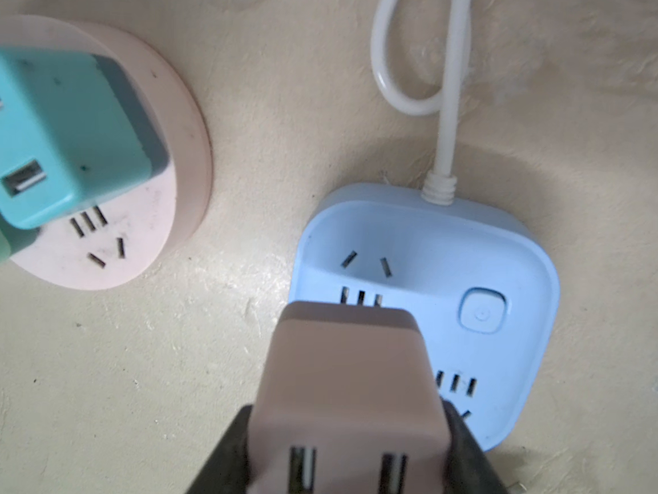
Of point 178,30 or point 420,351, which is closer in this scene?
point 420,351

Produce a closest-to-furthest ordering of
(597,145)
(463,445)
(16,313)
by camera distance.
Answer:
(463,445) < (597,145) < (16,313)

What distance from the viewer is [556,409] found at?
18.5cm

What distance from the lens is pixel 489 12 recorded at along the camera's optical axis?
0.428 feet

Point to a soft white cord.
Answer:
[449, 51]

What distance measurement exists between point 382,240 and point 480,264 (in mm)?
35

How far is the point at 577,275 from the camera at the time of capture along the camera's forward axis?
0.525 feet

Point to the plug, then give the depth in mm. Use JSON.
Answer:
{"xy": [344, 395], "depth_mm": 82}

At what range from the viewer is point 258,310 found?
0.195 m

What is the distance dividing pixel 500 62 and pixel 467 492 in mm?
129

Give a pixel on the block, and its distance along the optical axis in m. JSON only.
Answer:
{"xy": [484, 241], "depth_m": 0.131}

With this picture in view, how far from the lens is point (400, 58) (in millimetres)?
141

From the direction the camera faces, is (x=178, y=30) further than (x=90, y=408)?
No

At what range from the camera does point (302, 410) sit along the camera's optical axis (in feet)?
0.255

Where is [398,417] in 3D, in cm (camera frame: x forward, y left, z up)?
(7.8, -1.4, -3.1)

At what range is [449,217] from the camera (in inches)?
5.15

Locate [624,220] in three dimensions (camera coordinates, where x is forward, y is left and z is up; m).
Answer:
(0.149, -0.118, 0.010)

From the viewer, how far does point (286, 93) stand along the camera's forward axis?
15.4 cm

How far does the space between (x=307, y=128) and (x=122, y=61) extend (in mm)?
69

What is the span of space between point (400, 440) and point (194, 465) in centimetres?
20.8
